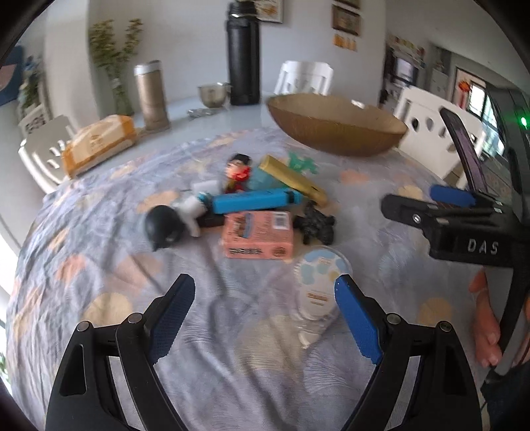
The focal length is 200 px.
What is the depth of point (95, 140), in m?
0.306
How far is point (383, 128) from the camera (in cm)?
33.3
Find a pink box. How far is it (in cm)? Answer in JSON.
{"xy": [251, 234], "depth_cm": 16.3}
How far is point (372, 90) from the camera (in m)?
1.200
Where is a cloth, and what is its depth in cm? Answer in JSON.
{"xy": [236, 368], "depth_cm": 10.4}
